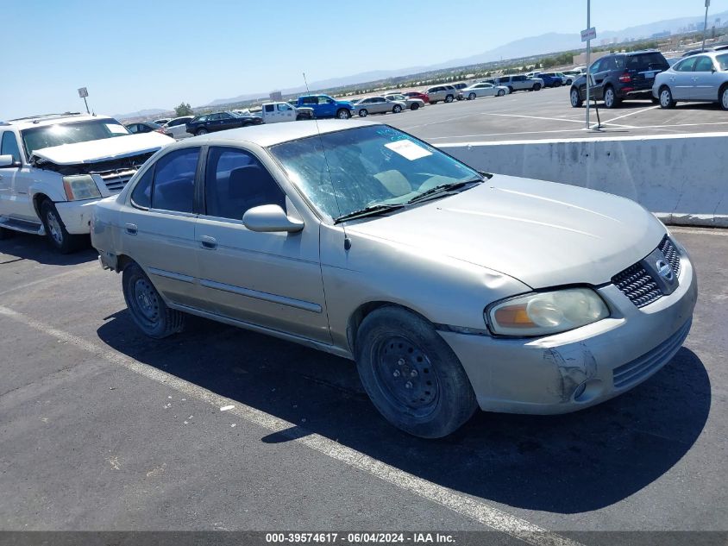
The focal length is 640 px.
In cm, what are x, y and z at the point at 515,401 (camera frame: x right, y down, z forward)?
(73, 62, 312)

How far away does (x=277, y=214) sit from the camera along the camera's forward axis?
378 centimetres

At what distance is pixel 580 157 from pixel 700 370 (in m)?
4.18

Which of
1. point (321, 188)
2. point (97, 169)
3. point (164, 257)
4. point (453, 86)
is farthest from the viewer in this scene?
point (453, 86)

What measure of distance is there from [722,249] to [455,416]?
13.3 ft

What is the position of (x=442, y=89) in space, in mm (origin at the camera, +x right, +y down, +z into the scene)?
(5964, -14039, 49121)

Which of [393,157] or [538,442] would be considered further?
[393,157]

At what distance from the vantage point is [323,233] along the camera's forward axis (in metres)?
3.74

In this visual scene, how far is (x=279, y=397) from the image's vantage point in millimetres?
4317

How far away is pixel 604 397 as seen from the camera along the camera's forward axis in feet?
10.2

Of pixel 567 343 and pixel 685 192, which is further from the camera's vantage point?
pixel 685 192

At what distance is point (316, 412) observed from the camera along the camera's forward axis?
404cm

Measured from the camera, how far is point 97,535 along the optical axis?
3.16 metres

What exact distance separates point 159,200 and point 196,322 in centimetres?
130

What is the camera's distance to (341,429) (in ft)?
12.5

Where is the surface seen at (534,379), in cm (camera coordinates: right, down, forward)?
(80, 50, 301)

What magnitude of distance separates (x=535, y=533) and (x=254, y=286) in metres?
2.30

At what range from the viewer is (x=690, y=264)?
3.74m

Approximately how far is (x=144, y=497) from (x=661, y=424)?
2.77m

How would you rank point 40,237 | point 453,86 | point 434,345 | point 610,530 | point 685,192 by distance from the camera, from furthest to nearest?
point 453,86
point 40,237
point 685,192
point 434,345
point 610,530

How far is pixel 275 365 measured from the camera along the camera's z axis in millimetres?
4825

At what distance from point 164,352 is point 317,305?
2.14 metres

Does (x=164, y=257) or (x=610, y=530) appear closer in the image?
(x=610, y=530)
